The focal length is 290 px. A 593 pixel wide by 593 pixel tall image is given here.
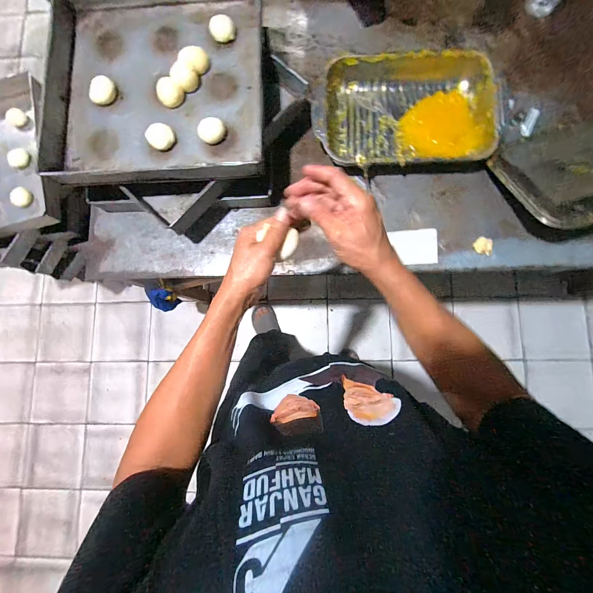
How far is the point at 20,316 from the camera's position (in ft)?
4.896

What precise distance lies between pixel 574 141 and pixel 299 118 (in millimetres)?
671

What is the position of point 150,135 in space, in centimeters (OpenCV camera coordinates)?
(-31.0, -34.2, 61.2)

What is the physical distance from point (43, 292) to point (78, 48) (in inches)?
49.25

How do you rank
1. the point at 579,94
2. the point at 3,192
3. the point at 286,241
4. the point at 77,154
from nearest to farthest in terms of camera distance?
the point at 286,241, the point at 77,154, the point at 579,94, the point at 3,192

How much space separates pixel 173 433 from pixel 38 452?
1.766m

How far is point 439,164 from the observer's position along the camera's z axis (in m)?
0.665

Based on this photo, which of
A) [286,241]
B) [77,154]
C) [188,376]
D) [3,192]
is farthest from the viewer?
[3,192]

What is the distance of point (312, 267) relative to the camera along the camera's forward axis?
0.710 meters

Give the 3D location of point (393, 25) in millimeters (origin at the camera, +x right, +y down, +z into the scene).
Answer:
(265, -738, 784)

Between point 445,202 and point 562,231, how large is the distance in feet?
0.867

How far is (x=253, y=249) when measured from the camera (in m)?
0.370

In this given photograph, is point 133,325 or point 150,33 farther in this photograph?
point 133,325

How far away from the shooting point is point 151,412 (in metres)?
0.336

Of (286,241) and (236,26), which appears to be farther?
(236,26)

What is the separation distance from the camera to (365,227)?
0.326 metres

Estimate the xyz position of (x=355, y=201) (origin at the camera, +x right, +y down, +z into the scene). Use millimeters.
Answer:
(66, -107, 324)

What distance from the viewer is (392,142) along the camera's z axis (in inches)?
28.94

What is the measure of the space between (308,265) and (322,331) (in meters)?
0.739

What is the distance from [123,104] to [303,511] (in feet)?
2.816

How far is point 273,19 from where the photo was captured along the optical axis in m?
0.811

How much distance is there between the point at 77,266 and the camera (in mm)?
1061

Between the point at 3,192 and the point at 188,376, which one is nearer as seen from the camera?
the point at 188,376
